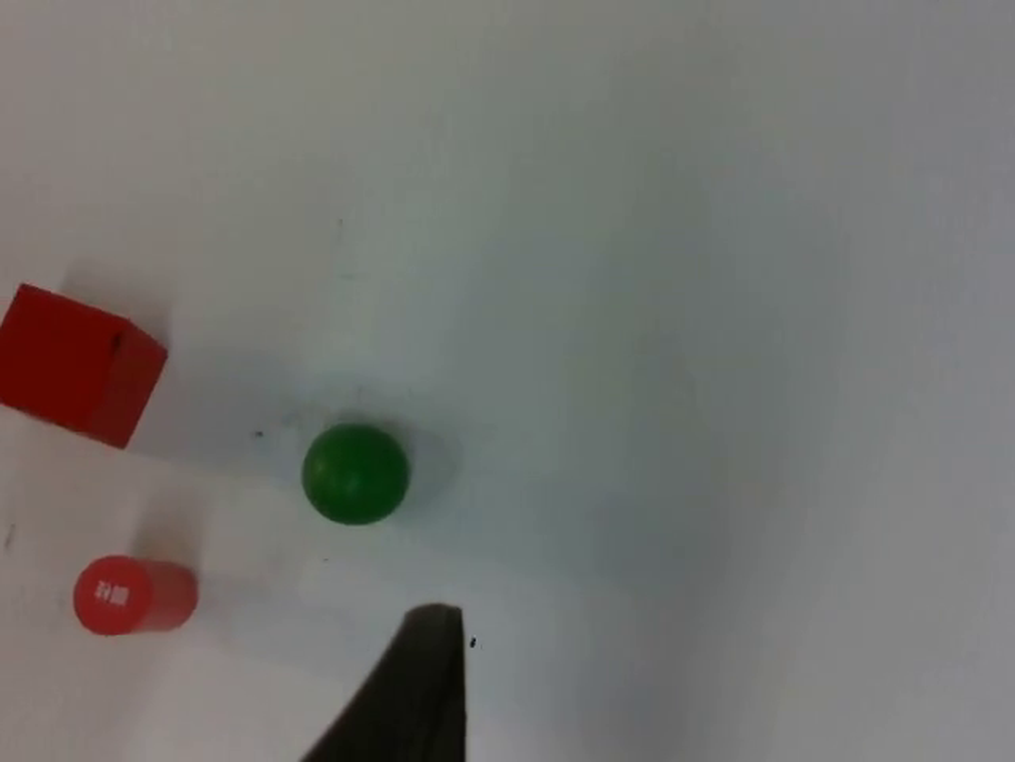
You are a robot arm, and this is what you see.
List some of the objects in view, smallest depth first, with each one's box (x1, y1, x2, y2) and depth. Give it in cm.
- red cylinder: [73, 556, 198, 635]; 35.7 cm
- red cube: [0, 284, 167, 449]; 38.8 cm
- green ball: [301, 424, 411, 525]; 39.0 cm

